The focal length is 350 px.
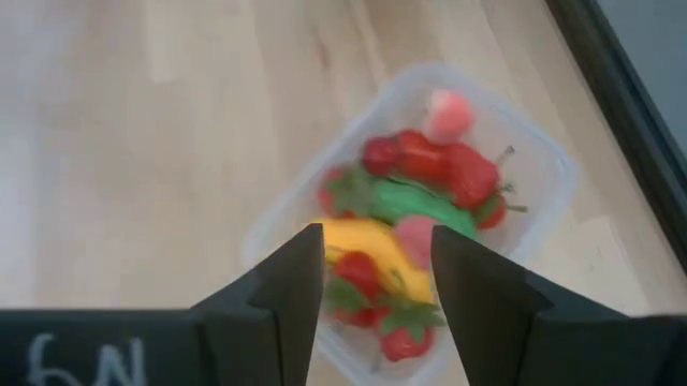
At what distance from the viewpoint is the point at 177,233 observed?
0.24m

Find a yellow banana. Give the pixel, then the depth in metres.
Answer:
[360,246], 0.202 metres

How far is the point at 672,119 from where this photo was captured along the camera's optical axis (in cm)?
23.6

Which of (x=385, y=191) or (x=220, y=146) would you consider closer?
(x=385, y=191)

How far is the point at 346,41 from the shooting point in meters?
0.28

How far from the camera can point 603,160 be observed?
9.75 inches

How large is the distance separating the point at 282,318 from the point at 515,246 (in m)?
0.17

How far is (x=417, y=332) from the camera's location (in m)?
0.17

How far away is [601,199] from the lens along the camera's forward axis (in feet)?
0.79

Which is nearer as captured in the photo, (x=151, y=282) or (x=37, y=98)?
(x=151, y=282)

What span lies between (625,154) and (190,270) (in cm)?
32.1

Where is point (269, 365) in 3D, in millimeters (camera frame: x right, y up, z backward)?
(-13, -31, -61)

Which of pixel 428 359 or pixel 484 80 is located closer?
pixel 428 359

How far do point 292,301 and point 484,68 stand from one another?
0.26 metres

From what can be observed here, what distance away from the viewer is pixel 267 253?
0.780ft

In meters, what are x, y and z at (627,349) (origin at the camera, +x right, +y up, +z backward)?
(0.036, -0.019, -0.042)

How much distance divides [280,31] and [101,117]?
160mm

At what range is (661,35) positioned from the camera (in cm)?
27.8
